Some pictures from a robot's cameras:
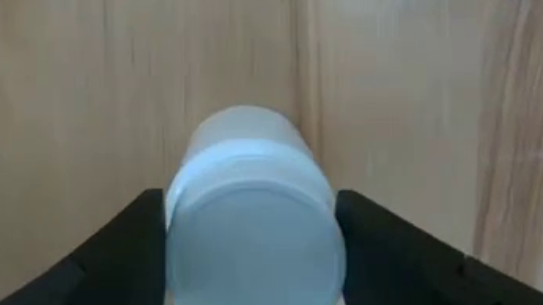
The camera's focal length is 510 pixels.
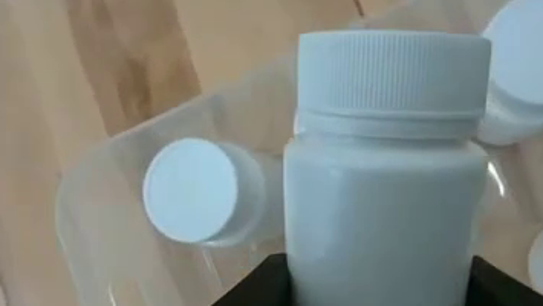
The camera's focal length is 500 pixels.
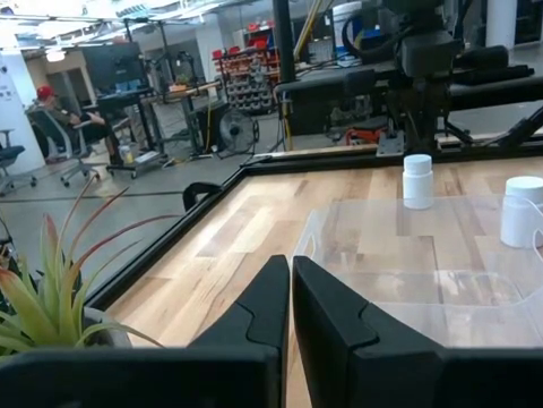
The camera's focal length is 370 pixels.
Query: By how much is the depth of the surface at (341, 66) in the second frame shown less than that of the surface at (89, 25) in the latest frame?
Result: 393.8 cm
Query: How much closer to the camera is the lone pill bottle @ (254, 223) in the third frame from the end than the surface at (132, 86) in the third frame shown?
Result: 358.5 cm
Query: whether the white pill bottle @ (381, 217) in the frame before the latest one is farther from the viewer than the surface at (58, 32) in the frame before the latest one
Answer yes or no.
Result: no
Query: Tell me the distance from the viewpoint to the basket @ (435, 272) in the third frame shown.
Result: approximately 33.3 cm
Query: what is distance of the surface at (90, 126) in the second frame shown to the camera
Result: approximately 27.3 cm
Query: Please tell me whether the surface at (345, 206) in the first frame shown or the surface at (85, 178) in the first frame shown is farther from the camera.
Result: the surface at (85, 178) in the first frame shown
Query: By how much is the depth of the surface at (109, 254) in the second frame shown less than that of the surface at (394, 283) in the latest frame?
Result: 6.7 cm
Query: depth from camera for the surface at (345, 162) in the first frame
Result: approximately 16.9 cm
